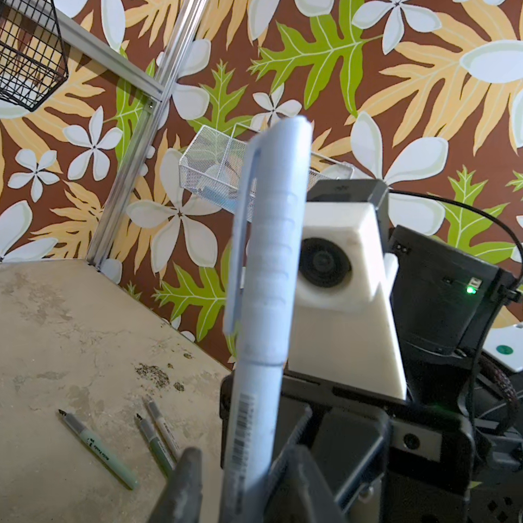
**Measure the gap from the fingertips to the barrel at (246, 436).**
1.2cm

